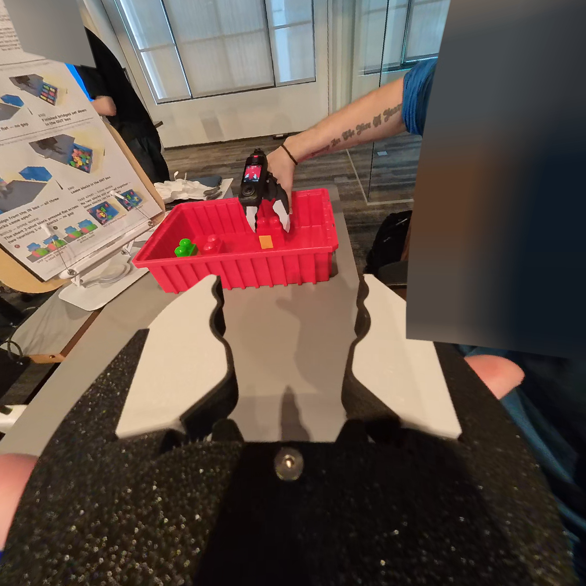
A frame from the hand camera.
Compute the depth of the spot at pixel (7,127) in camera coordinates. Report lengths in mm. 406 millimeters
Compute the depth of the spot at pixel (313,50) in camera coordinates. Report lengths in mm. 3953 millimeters
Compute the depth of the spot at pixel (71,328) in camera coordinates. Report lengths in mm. 528 millimeters
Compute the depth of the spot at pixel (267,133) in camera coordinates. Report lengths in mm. 4745 millimeters
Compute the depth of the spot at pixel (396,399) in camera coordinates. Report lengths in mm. 65 millimeters
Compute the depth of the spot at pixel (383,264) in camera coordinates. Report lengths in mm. 1411 millimeters
